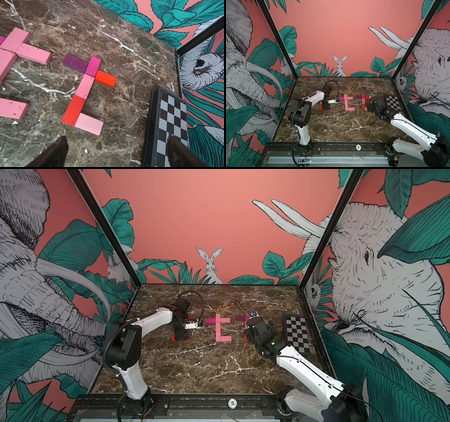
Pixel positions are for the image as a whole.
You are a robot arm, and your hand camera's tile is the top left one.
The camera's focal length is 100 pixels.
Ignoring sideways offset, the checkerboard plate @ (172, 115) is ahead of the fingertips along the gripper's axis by 18.2 centimetres.
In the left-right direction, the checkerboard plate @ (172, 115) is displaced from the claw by 17.3 centimetres to the right.
